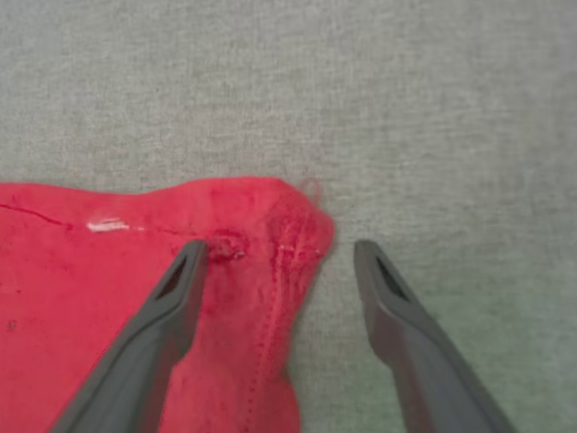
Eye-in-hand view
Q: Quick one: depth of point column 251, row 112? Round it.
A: about 14 cm
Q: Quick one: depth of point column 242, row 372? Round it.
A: about 11 cm
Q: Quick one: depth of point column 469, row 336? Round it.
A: about 10 cm
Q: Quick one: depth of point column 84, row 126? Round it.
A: about 15 cm
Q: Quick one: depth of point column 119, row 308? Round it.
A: about 12 cm
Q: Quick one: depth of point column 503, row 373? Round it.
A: about 10 cm
